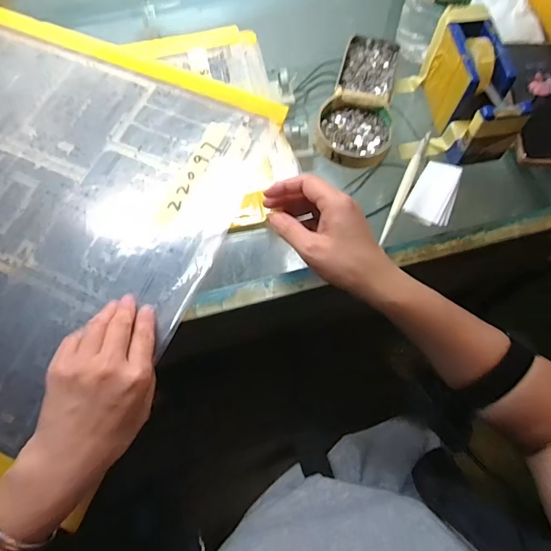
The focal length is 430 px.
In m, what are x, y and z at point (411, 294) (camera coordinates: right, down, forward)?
(0.109, 0.015, 0.341)

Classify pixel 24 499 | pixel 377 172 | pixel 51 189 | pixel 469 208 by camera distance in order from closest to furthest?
pixel 24 499 < pixel 51 189 < pixel 377 172 < pixel 469 208

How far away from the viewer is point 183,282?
0.40 meters

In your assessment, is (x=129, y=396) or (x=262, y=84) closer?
(x=129, y=396)

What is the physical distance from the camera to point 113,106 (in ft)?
1.55

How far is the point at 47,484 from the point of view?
0.29 metres

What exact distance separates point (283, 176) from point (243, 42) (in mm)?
194

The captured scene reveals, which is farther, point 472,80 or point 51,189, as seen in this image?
point 51,189

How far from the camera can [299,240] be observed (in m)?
0.36

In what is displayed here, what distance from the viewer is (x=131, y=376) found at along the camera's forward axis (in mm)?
321

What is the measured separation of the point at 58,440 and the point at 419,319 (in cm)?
28.4

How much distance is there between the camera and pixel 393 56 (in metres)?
0.50

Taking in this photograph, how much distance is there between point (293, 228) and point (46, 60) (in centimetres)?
37.8

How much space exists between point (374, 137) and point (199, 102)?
197 millimetres

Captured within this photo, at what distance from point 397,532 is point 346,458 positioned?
205 millimetres

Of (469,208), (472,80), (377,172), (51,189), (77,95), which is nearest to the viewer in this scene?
(472,80)

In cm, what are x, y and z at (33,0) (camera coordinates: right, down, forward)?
(-39.5, -44.8, 69.6)

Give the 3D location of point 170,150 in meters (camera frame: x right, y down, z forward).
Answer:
(-0.111, -0.133, 0.453)

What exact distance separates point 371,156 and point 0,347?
15.88 inches

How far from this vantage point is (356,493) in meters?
0.35

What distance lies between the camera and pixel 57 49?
0.51 metres

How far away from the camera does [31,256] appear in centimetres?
41.7

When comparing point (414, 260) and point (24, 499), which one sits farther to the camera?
point (414, 260)
